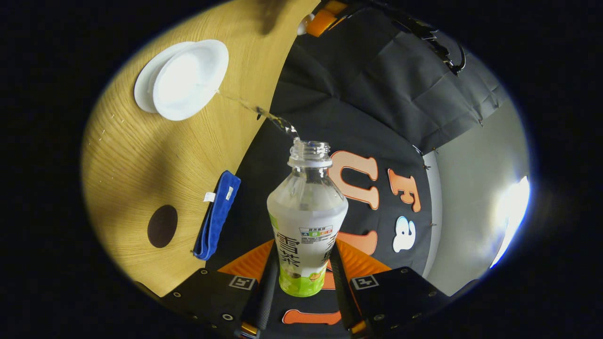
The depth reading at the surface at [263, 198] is 53.2 cm.
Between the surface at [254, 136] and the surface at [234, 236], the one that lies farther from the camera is the surface at [254, 136].
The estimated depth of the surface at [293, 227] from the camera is 8.1 cm.
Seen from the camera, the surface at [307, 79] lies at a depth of 71.2 cm.
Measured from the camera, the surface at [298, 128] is 69.0 cm away.
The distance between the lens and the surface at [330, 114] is 72.8 cm.
